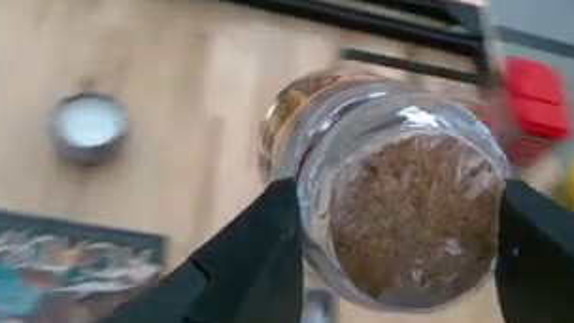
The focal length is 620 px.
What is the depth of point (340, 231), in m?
0.101
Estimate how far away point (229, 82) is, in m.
0.645
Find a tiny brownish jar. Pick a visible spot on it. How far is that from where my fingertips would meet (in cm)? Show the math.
Where the fingertips would meet: pixel (398, 216), depth ≈ 10.9 cm
Tiny brownish jar: pixel (388, 152), depth ≈ 10.1 cm
Ahead = object depth - fingertip depth = 10.1 - 10.9 = -0.8 cm
Right of the fingertips ≈ -0.2 cm
Down from the fingertips ≈ -1.2 cm
Distance = √(ahead² + right² + down²) = √((-0.8)² + (-0.2)² + (-1.2)²) = 1.5 cm
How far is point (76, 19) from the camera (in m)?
0.630
